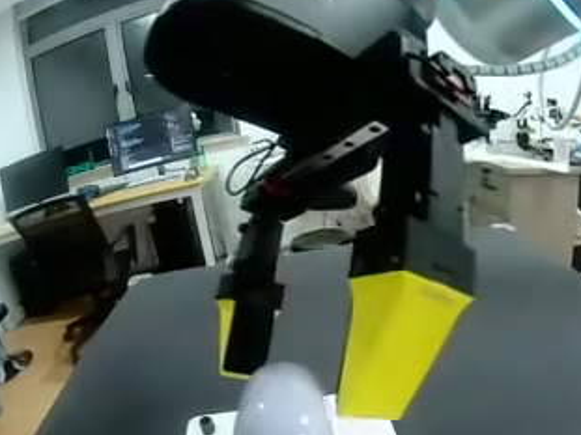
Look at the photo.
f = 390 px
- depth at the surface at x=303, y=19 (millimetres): 128
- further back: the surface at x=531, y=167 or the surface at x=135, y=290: surface at x=531, y=167
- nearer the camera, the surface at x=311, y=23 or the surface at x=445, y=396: surface at x=311, y=23
